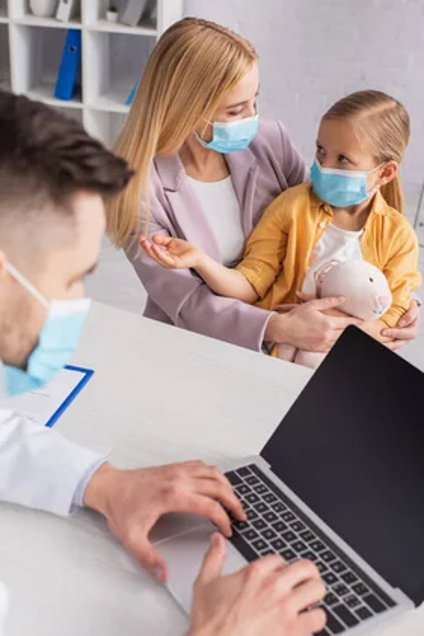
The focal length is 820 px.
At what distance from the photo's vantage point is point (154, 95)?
1.63 metres

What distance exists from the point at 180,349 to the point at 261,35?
2.91 m

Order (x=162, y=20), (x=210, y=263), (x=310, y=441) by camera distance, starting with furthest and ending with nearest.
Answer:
1. (x=162, y=20)
2. (x=210, y=263)
3. (x=310, y=441)

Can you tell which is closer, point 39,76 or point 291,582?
point 291,582

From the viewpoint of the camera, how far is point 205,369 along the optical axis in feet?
4.39

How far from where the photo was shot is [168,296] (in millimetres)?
1718

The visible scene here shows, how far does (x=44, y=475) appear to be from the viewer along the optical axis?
3.38 ft

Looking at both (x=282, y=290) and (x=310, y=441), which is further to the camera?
(x=282, y=290)

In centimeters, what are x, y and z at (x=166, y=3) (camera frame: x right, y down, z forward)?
(-20, -139, 360)

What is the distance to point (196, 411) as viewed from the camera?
4.05ft

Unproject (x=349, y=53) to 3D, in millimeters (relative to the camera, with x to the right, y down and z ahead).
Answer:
(651, -1252, 3850)

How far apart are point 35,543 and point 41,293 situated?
334 millimetres

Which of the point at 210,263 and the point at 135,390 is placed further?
the point at 210,263

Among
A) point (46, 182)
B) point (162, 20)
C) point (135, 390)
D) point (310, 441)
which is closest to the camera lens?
point (46, 182)

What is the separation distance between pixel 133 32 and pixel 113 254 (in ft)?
3.23

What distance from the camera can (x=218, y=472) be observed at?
1.04 meters

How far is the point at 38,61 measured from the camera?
4.07 metres

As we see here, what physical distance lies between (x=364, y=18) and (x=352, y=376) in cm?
313

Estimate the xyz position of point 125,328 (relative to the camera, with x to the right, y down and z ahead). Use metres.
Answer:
(-0.15, 0.02, 1.44)

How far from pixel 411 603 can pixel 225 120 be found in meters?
1.08

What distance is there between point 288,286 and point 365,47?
2410mm

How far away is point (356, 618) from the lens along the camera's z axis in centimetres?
89

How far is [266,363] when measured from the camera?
1.36 metres
